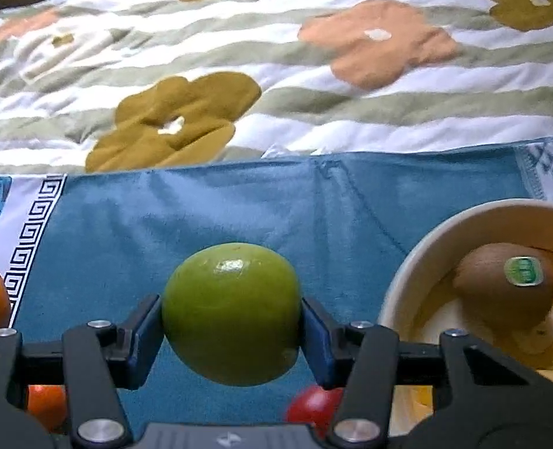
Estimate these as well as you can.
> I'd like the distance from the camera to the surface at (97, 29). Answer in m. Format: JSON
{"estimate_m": 0.888}
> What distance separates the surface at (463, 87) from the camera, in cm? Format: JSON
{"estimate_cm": 63.6}
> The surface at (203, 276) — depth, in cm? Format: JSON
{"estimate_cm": 12.1}
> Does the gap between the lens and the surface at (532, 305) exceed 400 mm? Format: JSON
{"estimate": false}
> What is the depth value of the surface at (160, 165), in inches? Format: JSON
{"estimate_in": 24.4}
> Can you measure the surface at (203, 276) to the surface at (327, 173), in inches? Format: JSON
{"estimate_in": 8.6}
